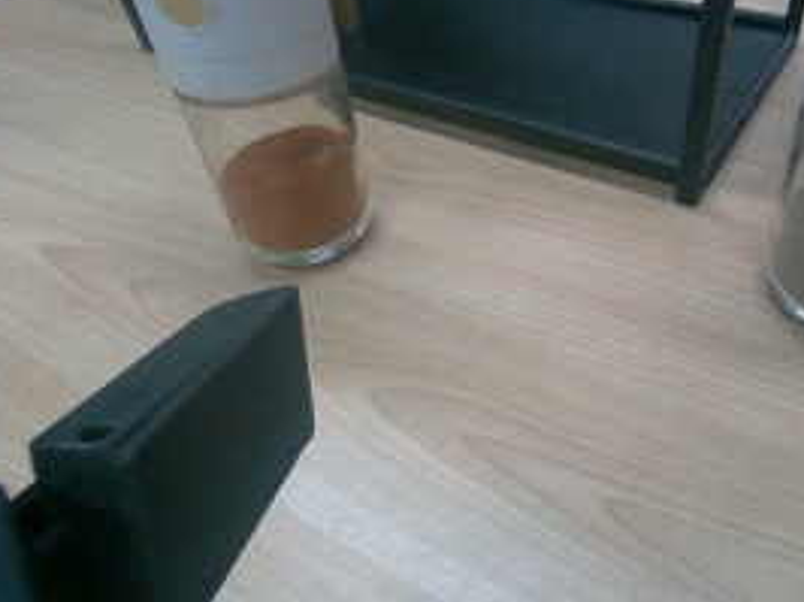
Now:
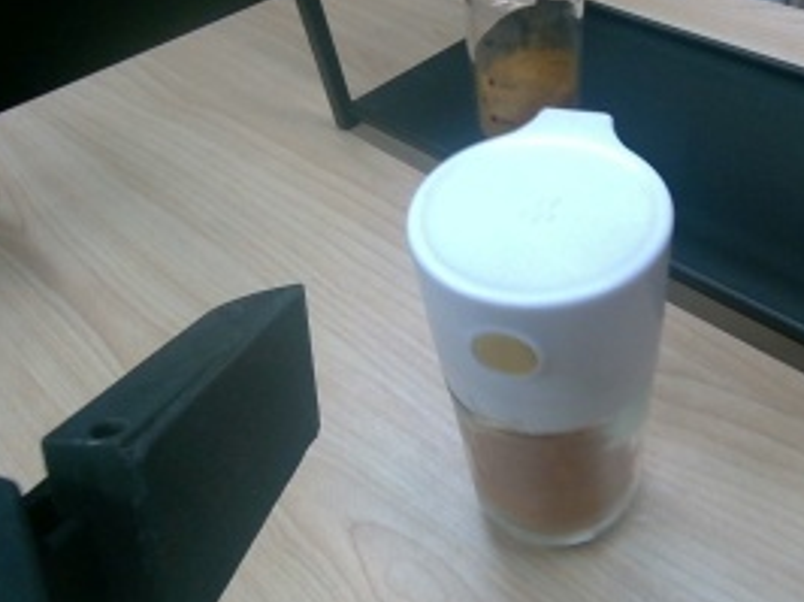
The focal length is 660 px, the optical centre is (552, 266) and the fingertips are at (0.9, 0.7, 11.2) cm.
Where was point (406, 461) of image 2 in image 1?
[185, 242]
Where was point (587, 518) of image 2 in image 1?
[323, 230]
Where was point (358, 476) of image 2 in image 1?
[141, 255]
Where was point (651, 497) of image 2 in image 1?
[386, 237]
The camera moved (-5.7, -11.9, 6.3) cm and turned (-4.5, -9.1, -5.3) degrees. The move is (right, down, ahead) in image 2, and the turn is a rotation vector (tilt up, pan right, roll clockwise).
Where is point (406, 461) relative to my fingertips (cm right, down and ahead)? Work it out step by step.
In image 1: (185, 242)
Lens distortion: small
With the camera's turn undone = (185, 242) rotated by (4.5, 9.1, 5.3) degrees = (316, 166)
Shift in y = 166 - 461 = -295 px
Pixels from centre = 166 - 266 = -100 px
Depth = (focal length · move down - pixels from centre · move ahead) / shift = (660 · (-11.9) - (-100) · 6.3) / (-295) = (-7854 - (-630)) / (-295) = -7224 / (-295) = 24.5 cm
Right of the camera = (x - centre x) · depth / focal length = (406 - 552) · 24.5 / 660 = -5.4 cm
Down from the camera = (y - centre y) · depth / focal length = (461 - 266) · 24.5 / 660 = 7.2 cm
Offset = (right, down, depth) - fingertips = (-5.4, 7.2, 24.5) - (0.9, 0.7, 11.2) = (-6.3, 6.5, 13.3) cm
Would closing now pinch that exact spot? no
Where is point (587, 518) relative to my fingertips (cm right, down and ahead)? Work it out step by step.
In image 1: (323, 230)
Lens distortion: small
With the camera's turn undone = (323, 230) rotated by (4.5, 9.1, 5.3) degrees = (440, 165)
Shift in y = 165 - 518 = -353 px
Pixels from centre = 165 - 266 = -101 px
Depth = (focal length · move down - pixels from centre · move ahead) / shift = (660 · (-11.9) - (-101) · 6.3) / (-353) = (-7854 - (-636.3)) / (-353) = -7217.7 / (-353) = 20.4 cm
Right of the camera = (x - centre x) · depth / focal length = (587 - 552) · 20.4 / 660 = 1.1 cm
Down from the camera = (y - centre y) · depth / focal length = (518 - 266) · 20.4 / 660 = 7.8 cm
Offset = (right, down, depth) - fingertips = (1.1, 7.8, 20.4) - (0.9, 0.7, 11.2) = (0.2, 7.1, 9.2) cm
Would closing now pinch that exact spot? no
